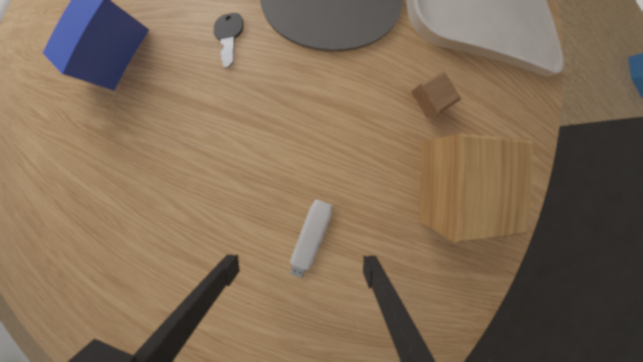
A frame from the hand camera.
Operator: How long would a straight line from point 345,85 to the block seen at 435,95 be?
(1) 5.2 cm
(2) 1.4 cm
(3) 2.7 cm
Robot: (1) 5.2 cm
Operator: If you measured straight from the cube seen at 94,41 to the key seen at 228,35 with a ruler, what would you get?
(1) 20.5 cm
(2) 9.3 cm
Robot: (2) 9.3 cm
Operator: What distance is the plug seen at 310,237 from the camera at?
(1) 8.8 cm
(2) 5.6 cm
(3) 3.6 cm
(4) 13.7 cm
Robot: (4) 13.7 cm
Operator: How far is the cube seen at 94,41 from me, looking through this camera?
(1) 9.4 cm
(2) 4.7 cm
Robot: (1) 9.4 cm
Operator: How far away does the key seen at 228,35 sit from the point where this was shot?
(1) 18.9 cm
(2) 13.2 cm
Robot: (2) 13.2 cm
Operator: Need depth of the block seen at 435,95 from the camera.
(1) 5.6 cm
(2) 12.0 cm
Robot: (2) 12.0 cm
Operator: How far is point 594,186 beyond point 232,180 as seen from the camera?
(1) 4.5 cm
(2) 19.3 cm
(3) 7.3 cm
(4) 11.8 cm
Robot: (4) 11.8 cm
